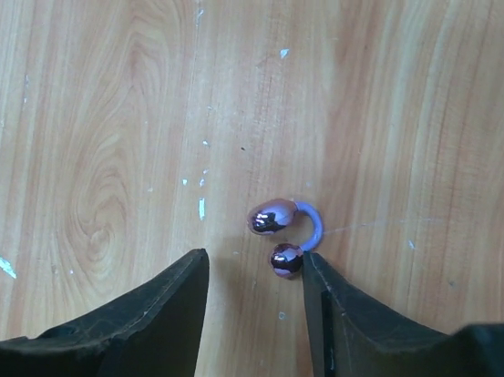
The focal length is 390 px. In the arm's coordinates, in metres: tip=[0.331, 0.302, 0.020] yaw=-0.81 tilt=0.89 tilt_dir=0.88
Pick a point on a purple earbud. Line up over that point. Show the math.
Purple earbud: at (271, 216)
Where the gripper would land: (259, 261)
Error right in the picture ≈ 0.006 m
Error up in the picture ≈ 0.018 m
Picture right, in the arm's axes = (cos(yaw), sin(yaw)) = (cos(-0.81), sin(-0.81)) = (0.689, -0.724)
Picture up, in the arm's axes = (-sin(yaw), cos(yaw)) = (0.724, 0.689)
Move = error right × picture right + error up × picture up = 0.006 × (0.689, -0.724) + 0.018 × (0.724, 0.689) = (0.017, 0.008) m
Target = tip + move = (0.331, 0.302) + (0.017, 0.008) = (0.348, 0.310) m
Distance to move = √(0.017² + 0.008²) = 0.019 m
Already lined up (within 0.02 m)? 0.019 < 0.02, so yes
